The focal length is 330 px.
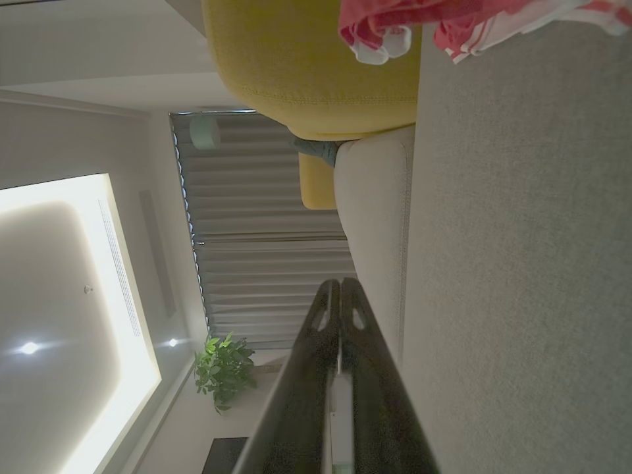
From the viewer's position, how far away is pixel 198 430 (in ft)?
10.425

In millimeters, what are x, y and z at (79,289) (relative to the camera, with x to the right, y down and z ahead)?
(-1794, 401, 2522)

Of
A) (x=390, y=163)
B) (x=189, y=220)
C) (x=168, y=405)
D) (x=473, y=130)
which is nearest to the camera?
(x=473, y=130)

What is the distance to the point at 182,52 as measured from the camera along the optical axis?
1758 millimetres

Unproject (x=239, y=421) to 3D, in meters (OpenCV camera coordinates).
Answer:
(-0.796, 1.904, 3.250)

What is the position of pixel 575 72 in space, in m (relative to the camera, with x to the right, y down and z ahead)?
(0.115, -0.073, 0.138)

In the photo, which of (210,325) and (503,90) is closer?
(503,90)

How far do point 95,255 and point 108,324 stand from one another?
598 mm

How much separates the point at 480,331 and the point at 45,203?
9.338ft

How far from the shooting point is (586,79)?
0.434 feet

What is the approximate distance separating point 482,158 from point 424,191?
0.128m

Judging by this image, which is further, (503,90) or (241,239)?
(241,239)

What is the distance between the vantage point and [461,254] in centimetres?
24.5

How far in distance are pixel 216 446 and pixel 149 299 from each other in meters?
1.707

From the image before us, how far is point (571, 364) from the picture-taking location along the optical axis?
0.456 ft

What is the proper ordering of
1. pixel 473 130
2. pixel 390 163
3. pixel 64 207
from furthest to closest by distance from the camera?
1. pixel 64 207
2. pixel 390 163
3. pixel 473 130

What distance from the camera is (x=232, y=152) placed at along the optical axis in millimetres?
3853

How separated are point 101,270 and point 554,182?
3245 mm

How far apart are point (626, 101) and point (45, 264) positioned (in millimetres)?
2871

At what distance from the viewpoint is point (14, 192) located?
6.729 ft

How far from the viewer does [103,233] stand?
283.5cm

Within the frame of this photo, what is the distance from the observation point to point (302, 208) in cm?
397.6

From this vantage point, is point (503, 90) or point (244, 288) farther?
point (244, 288)
